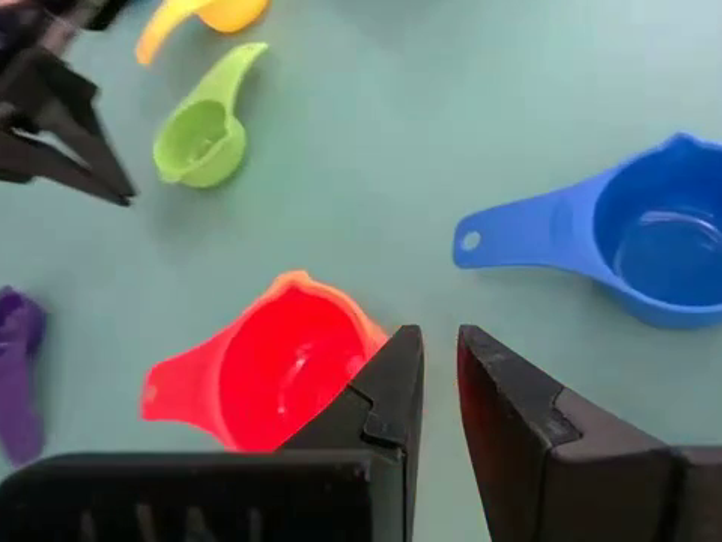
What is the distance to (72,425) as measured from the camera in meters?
0.283

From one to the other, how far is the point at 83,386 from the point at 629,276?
11.47 inches

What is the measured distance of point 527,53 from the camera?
0.257 metres

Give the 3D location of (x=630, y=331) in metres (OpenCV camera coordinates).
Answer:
(0.115, 0.026, 0.200)

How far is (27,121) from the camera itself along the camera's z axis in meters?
0.247

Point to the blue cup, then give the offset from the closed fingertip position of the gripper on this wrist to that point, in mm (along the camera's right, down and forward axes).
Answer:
[691, 226], offset (124, -38, 94)

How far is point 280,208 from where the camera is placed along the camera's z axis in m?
0.280

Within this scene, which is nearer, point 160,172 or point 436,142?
point 436,142

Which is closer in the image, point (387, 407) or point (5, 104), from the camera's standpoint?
point (387, 407)

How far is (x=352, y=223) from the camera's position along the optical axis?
262 millimetres

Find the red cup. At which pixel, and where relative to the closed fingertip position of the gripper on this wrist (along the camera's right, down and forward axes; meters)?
(277, 369), offset (-0.058, 0.028, 0.127)

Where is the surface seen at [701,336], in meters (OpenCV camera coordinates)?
(0.140, 0.027, 0.190)

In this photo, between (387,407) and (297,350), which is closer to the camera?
(387,407)

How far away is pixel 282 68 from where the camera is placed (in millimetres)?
313

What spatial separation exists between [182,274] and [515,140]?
19.7 cm

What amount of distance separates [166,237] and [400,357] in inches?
9.80

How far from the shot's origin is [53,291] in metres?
0.319

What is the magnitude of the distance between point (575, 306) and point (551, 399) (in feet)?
0.514

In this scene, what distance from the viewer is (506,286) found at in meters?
0.224
